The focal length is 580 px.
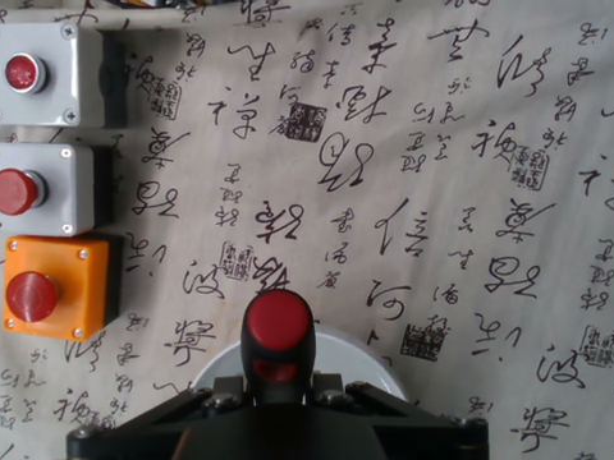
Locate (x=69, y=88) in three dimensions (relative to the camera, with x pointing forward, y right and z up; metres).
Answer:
(0.412, -0.171, 0.102)

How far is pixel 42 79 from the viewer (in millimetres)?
406

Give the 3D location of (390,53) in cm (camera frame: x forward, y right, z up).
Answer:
(46.2, 6.7, 14.1)

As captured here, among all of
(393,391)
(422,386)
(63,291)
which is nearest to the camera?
(393,391)

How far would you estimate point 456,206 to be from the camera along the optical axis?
0.474m

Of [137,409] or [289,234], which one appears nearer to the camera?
[289,234]

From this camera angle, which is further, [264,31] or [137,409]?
[137,409]

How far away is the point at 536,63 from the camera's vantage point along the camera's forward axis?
0.449 metres

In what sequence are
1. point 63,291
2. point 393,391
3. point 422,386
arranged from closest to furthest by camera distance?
point 393,391 → point 63,291 → point 422,386

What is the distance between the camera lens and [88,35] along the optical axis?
0.423 metres

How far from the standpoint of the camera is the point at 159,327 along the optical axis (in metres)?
0.514

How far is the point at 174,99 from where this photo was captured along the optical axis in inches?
19.00

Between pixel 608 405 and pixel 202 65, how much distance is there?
434 mm

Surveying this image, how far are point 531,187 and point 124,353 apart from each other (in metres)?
0.376

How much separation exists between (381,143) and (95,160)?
234 mm

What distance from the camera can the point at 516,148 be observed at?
1.521 feet

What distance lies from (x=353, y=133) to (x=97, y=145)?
0.220 meters

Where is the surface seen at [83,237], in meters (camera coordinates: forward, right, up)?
(0.475, -0.185, -0.006)

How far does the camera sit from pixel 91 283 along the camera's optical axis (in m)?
0.455

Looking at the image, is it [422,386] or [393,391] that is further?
[422,386]

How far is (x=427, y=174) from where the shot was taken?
0.474 meters

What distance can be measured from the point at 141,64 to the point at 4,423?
35.7 centimetres

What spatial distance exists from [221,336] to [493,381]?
0.233 metres
